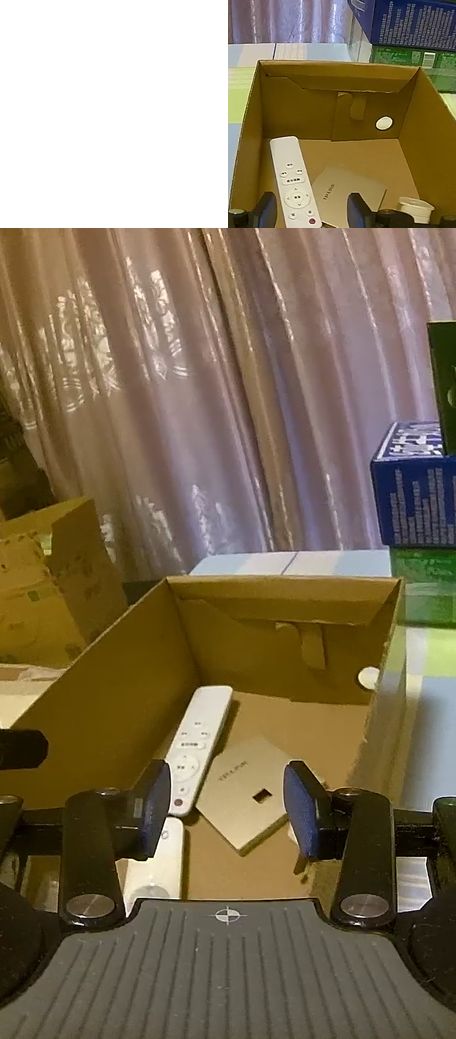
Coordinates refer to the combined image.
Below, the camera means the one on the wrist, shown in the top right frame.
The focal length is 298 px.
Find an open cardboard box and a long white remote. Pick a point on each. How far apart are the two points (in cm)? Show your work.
Open cardboard box: at (444, 129), depth ~ 30.9 cm
Long white remote: at (292, 184), depth ~ 35.0 cm
Gap in the image plane ~ 18.3 cm
Depth gap = 35.0 - 30.9 = 4.1 cm
Distance = sqrt(gap in the image plane**2 + depth gap**2) = sqrt(18.3**2 + 4.1**2) = 18.8 cm
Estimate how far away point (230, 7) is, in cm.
132.5
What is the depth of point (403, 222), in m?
0.093
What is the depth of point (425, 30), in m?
0.465
